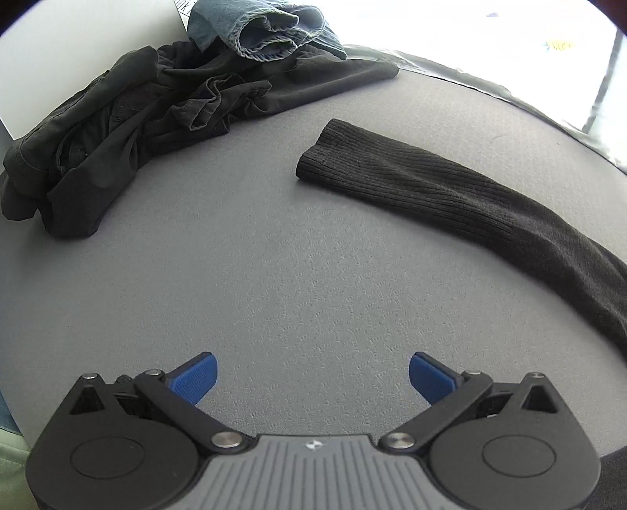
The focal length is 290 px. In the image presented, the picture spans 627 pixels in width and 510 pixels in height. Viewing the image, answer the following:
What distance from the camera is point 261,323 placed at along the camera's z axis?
0.193 m

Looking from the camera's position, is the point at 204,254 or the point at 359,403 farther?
the point at 204,254

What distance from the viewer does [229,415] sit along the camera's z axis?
0.165 meters

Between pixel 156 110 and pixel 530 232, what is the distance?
41.1 centimetres

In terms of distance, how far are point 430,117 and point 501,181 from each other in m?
0.128

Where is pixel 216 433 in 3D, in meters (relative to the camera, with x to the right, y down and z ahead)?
(-0.024, 0.036, 0.063)

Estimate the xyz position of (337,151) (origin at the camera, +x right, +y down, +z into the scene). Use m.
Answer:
(0.024, -0.126, 0.254)

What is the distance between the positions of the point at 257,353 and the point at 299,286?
2.14 inches

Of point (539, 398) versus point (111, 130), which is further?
point (111, 130)

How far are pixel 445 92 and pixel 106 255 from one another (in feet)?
1.642

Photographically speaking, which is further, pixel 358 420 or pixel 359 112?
pixel 359 112

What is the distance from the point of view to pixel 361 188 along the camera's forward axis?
23.7 cm

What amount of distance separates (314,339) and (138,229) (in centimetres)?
20.5

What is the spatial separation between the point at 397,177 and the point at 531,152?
0.230 m

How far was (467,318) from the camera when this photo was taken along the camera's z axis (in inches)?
7.18

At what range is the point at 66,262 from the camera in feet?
0.794

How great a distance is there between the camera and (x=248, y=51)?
0.848 feet

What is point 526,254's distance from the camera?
0.613 feet

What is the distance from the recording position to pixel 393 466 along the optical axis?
0.051 meters

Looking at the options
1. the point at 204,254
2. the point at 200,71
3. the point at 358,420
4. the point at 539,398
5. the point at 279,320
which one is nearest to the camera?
the point at 539,398

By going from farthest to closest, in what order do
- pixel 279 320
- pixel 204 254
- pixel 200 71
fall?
pixel 200 71, pixel 204 254, pixel 279 320

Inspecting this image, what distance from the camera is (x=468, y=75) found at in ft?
1.150

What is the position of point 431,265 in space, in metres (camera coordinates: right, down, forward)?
(0.088, -0.015, 0.204)
